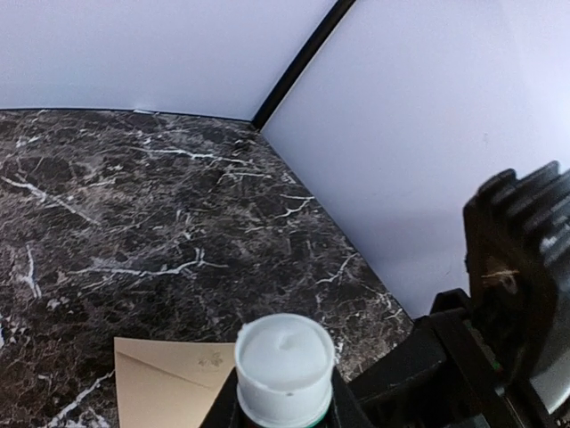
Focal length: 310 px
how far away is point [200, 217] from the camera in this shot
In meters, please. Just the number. 0.49
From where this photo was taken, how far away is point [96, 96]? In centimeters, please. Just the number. 51
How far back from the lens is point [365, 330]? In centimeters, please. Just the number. 52
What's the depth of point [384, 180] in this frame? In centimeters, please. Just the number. 71
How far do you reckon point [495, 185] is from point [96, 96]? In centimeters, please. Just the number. 66
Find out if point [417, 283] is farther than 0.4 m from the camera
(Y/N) Y
